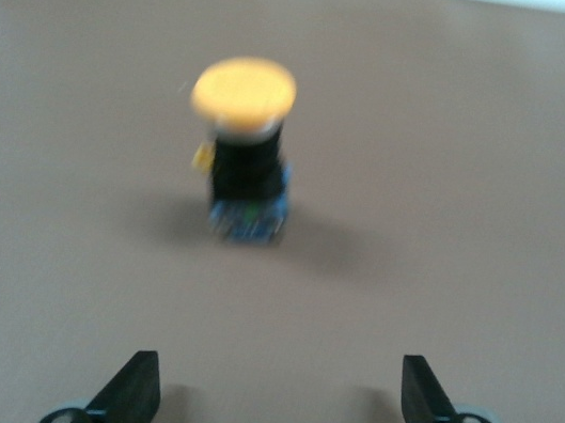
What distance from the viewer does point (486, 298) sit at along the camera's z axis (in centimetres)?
18.4

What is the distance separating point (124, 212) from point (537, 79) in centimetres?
33.9

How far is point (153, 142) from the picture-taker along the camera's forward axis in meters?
0.258

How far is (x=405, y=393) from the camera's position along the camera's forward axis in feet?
0.468

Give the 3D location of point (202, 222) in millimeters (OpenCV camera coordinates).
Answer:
(-40, 6, 212)

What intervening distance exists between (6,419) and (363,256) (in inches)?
6.02

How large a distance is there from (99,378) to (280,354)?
0.068 m

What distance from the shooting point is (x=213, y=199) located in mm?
192

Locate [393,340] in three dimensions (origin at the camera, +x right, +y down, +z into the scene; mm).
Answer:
(46, 54, 169)

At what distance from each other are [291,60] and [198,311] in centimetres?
23.6

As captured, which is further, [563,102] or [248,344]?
[563,102]

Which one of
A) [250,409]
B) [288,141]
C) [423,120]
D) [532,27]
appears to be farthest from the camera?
[532,27]

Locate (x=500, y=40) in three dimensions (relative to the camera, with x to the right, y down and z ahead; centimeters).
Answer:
(21.1, -16.6, 39.0)

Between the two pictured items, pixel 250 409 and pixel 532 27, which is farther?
pixel 532 27

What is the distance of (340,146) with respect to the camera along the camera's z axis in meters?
0.261

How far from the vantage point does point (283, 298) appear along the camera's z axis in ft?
0.597

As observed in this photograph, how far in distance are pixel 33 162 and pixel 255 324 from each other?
16.4cm

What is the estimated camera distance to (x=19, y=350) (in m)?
0.163

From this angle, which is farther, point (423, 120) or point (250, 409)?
point (423, 120)

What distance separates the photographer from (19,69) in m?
0.313

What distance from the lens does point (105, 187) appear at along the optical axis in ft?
0.750

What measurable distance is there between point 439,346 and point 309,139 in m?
0.150

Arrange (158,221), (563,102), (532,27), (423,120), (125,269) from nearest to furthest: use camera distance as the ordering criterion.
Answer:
(125,269), (158,221), (423,120), (563,102), (532,27)
